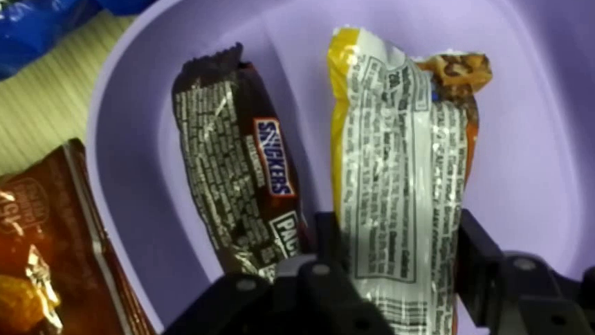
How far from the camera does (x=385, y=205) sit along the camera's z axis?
0.151m

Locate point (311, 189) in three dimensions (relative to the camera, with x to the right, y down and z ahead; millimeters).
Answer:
(6, 9, 201)

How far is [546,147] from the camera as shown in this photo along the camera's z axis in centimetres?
19.5

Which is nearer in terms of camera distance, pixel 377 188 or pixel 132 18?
pixel 377 188

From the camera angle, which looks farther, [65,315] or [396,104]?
[65,315]

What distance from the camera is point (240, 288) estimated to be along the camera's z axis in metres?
0.117

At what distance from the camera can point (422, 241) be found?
0.150m

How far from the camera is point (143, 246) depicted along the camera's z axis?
190 mm

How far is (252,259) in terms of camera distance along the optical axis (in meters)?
0.178

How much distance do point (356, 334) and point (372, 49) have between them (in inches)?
3.46

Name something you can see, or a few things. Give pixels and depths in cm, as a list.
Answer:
- snack bar (400, 154): 14.8 cm

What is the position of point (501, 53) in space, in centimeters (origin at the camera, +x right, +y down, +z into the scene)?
(7.6, -4.2, 18.9)

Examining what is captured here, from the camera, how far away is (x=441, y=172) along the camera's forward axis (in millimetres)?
147

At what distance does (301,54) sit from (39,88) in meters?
0.105

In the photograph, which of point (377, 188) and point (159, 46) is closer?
point (377, 188)

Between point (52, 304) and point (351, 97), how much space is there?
13.6 cm

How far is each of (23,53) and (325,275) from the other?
12.6cm

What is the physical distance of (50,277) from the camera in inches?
7.49
